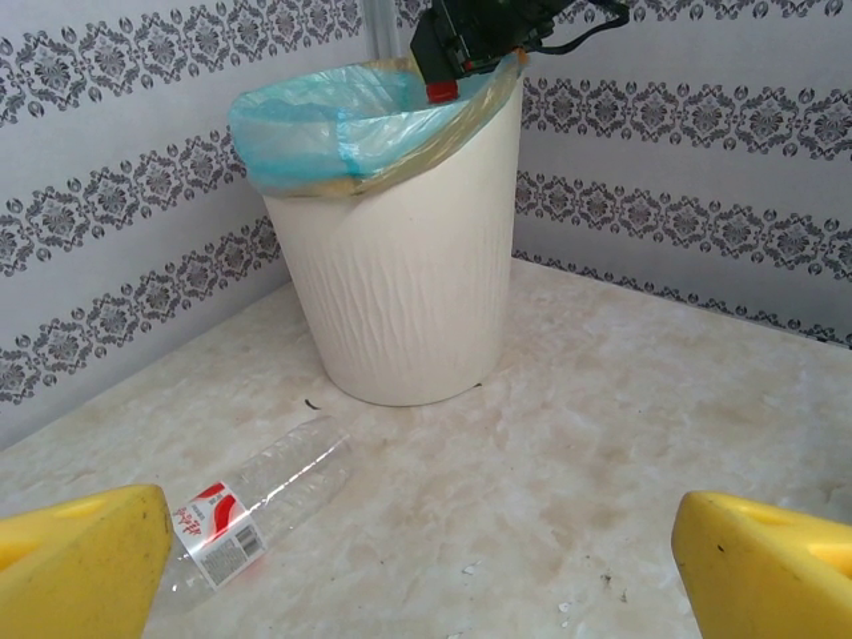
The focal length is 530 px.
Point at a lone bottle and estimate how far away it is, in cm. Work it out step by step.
Pixel: (253, 498)
Edge pixels: (217, 482), (269, 548)
Size in pixels = √((269 − 217)² + (548 − 482)²) = 84 px
Real size ≈ 6.8 cm
Distance from the camera = focal length × real size ÷ size in pixels = 530 × 6.8 ÷ 84 = 42.9 cm
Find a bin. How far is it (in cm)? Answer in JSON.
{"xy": [400, 280], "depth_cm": 44.7}
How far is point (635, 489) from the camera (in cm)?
44.4
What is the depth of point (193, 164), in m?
0.65
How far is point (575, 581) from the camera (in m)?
0.39
